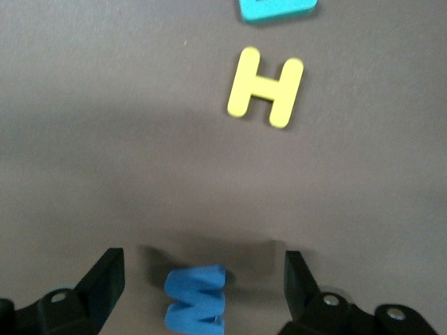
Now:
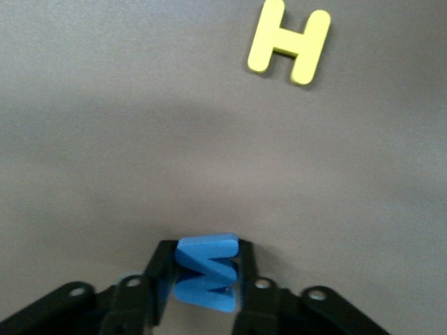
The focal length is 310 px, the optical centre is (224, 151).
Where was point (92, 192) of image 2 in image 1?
[85, 229]
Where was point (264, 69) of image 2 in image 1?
[243, 114]
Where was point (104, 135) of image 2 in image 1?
[96, 175]
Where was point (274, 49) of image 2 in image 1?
[252, 95]
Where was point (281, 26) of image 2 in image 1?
[258, 74]
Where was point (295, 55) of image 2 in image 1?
[272, 100]
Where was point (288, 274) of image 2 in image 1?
[272, 305]
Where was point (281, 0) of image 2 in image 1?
[257, 50]
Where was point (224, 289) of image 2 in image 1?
[213, 318]
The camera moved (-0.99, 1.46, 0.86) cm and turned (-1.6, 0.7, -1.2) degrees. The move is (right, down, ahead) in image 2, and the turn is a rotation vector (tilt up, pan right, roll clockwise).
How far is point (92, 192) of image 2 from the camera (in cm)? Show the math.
In image 1: (85, 229)
Lens distortion: small
Corrected for the turn = (85, 229) rotated by (1.6, -0.7, 1.2) degrees = (80, 217)
Shift in y = 217 - 192 = 25 px
Pixels from centre = 217 - 151 = 66 px
Depth = (focal length * move down - pixels from centre * move ahead) / shift = (310 * 1.46 - 66 * 0.86) / 25 = (452.6 - 56.76) / 25 = 395.84 / 25 = 15.8 cm
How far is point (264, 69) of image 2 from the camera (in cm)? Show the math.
In image 1: (243, 114)
Lens distortion: small
Corrected for the turn = (243, 114) rotated by (1.6, -0.7, 1.2) degrees = (240, 106)
Shift in y = 106 - 69 = 37 px
Pixels from centre = 106 - 151 = -45 px
Depth = (focal length * move down - pixels from centre * move ahead) / shift = (310 * 1.46 - (-45) * 0.86) / 37 = (452.6 - (-38.7)) / 37 = 491.3 / 37 = 13.3 cm
